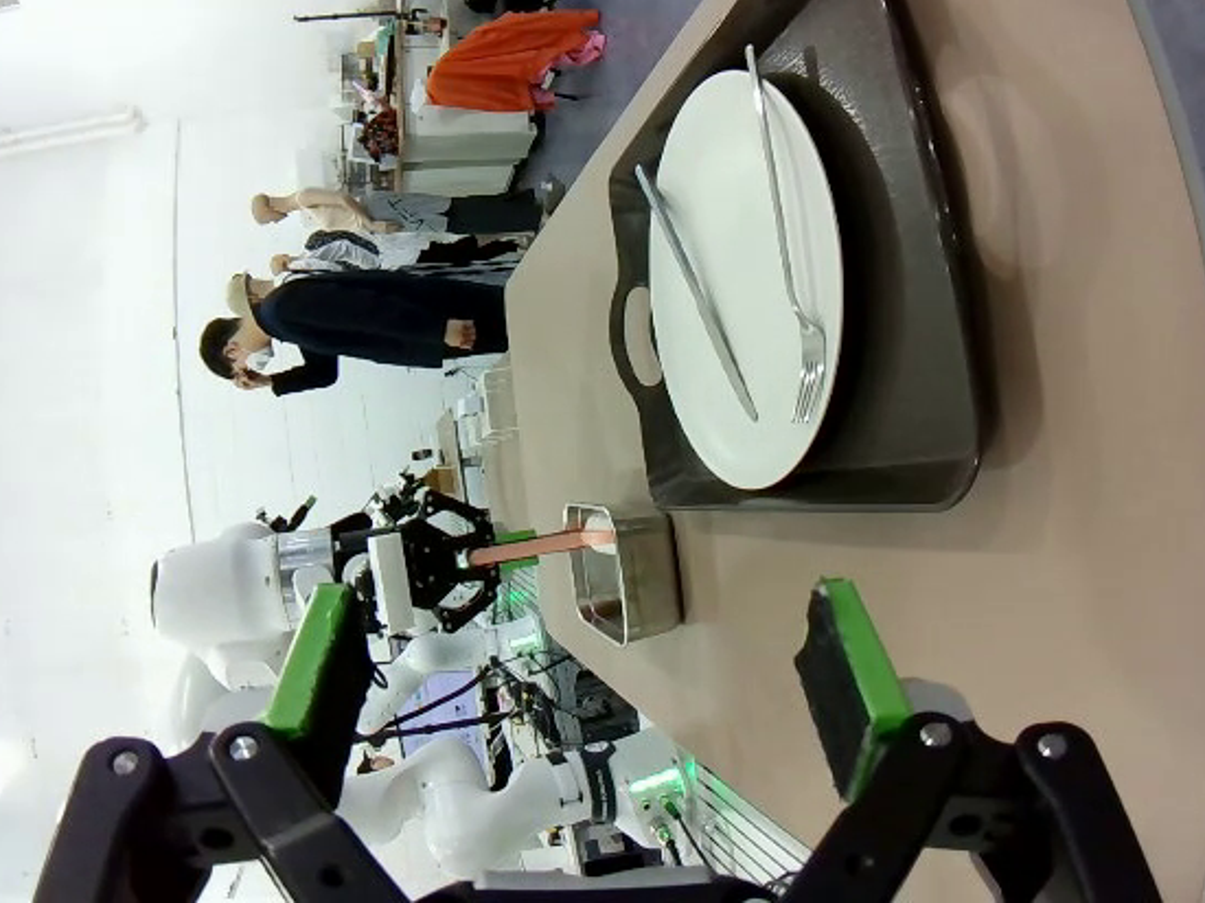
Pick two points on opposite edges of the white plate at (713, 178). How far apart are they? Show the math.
Real span: about 25.5 cm
Opposite edges: (733, 71), (759, 486)
Span in the image = sqrt((759 - 733)^2 + (486 - 71)^2) = 416 px
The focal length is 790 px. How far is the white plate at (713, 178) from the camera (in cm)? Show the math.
Depth = focal length * real span / span in the image = 790 * 25.5 / 416 = 48.4 cm
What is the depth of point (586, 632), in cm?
102.7
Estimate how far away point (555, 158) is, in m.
4.09
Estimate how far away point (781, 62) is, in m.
0.43
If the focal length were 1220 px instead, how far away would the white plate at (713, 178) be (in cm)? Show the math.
Depth = focal length * real span / span in the image = 1220 * 25.5 / 416 = 74.8 cm
